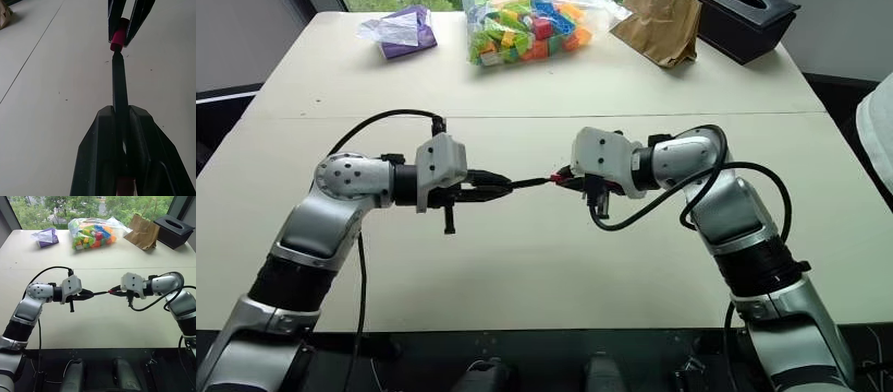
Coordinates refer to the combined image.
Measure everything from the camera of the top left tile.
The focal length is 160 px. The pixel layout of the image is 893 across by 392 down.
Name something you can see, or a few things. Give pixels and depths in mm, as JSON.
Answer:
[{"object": "marker", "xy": [120, 85], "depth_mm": 100}]

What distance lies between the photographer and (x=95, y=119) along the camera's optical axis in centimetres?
7.7

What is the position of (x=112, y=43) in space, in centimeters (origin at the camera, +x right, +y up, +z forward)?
(1.1, 4.2, 12.2)

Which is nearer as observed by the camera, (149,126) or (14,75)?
(149,126)

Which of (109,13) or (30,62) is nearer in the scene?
(109,13)

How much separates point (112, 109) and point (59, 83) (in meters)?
0.157

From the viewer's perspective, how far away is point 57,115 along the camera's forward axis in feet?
0.643

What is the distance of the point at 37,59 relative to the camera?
0.929ft

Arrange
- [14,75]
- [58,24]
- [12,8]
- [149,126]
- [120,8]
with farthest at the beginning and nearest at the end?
[12,8]
[58,24]
[14,75]
[120,8]
[149,126]

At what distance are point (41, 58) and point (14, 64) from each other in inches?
2.12

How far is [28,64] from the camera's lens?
283mm

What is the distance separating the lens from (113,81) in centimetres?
10.4

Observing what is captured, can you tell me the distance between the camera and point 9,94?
0.248m

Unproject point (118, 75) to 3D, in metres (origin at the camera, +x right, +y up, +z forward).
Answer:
(0.014, 0.015, 0.105)

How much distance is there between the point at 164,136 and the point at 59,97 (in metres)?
0.167

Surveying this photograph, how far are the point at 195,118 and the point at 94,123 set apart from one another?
125 mm

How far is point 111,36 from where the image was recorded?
127 mm

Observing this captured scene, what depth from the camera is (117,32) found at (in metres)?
0.123
